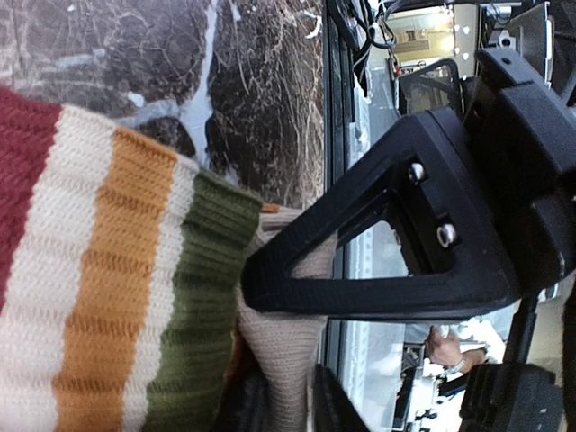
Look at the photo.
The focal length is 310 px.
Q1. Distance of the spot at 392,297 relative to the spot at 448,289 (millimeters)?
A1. Roughly 15 mm.

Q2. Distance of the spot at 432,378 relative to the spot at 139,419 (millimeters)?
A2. Roughly 1020 mm.

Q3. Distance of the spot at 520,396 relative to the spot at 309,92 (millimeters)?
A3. Roughly 181 mm.

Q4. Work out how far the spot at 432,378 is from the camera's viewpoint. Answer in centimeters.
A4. 80.4 cm.

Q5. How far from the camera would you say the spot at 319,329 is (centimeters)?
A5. That's 9.2 cm.

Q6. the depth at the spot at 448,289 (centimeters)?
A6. It's about 6.9 cm away.

